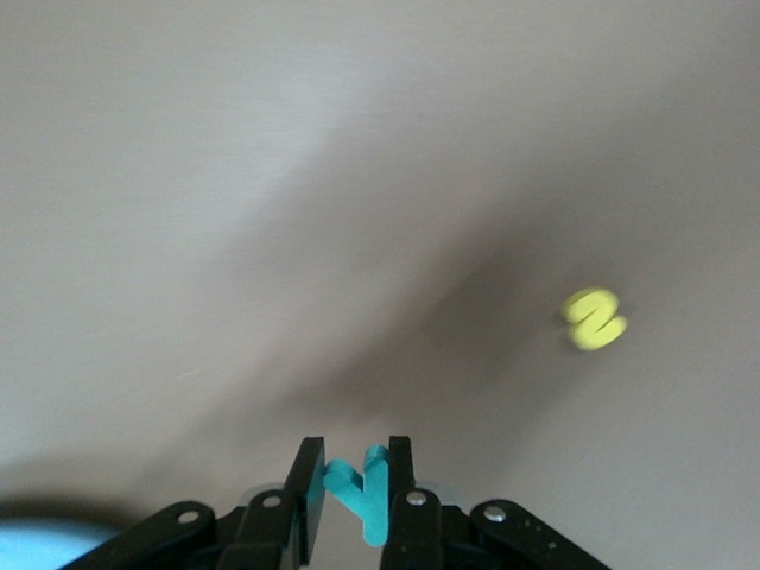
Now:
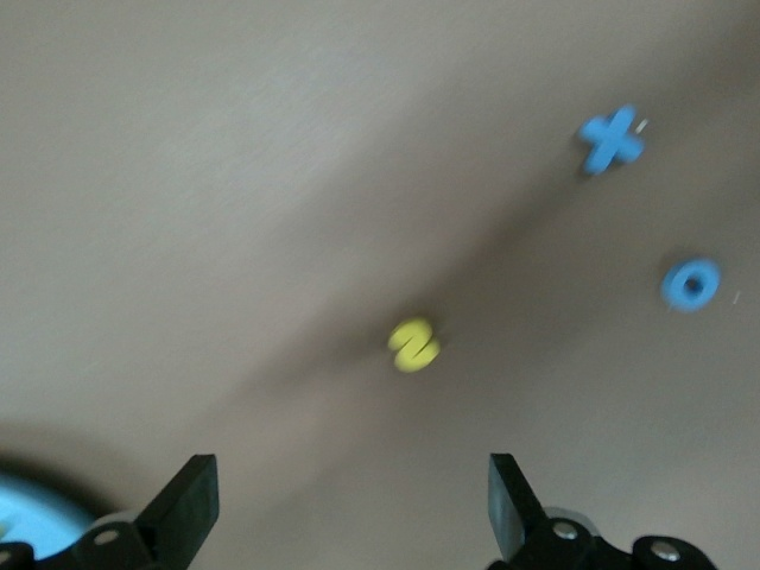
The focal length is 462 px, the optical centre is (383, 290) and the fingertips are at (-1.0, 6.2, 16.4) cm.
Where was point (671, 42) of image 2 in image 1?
out of view
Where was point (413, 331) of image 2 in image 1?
[596, 302]
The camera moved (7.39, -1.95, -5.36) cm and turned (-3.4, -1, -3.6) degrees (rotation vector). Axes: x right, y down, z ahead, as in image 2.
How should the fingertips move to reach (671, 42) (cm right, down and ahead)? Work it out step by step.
Match in image 1: out of view, so can't triangulate
Depth by eye: about 20.7 cm
Right of the camera: about 13.1 cm
Down from the camera: about -11.3 cm
From the fingertips = (right, down, depth) - fingertips = (13.1, -11.3, 20.7) - (-1.0, 6.2, 16.4) = (14.1, -17.5, 4.3) cm
Between the fingers? no
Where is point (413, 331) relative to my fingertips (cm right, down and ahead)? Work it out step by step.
Match in image 1: (596, 302)
Lens distortion: small
Without the rotation = (596, 302) rotated by (3.4, 1, 3.6) degrees = (605, 288)
Parallax in x = 605 - 413 = 192 px
Pixels from centre = 605 - 383 = 222 px
Depth = (focal length * move right - pixels from centre * move ahead) / parallax = (462 * 7.39 - 222 * (-5.36)) / 192 = (3414.18 - (-1189.92)) / 192 = 4604.1 / 192 = 24.0 cm
Right of the camera = (x - centre x) * depth / focal length = (413 - 383) * 24.0 / 462 = 1.6 cm
Down from the camera = (y - centre y) * depth / focal length = (331 - 290) * 24.0 / 462 = 2.1 cm
From the fingertips = (right, down, depth) - fingertips = (1.6, 2.1, 24.0) - (-1.0, 6.2, 16.4) = (2.6, -4.1, 7.6) cm
Between the fingers? no
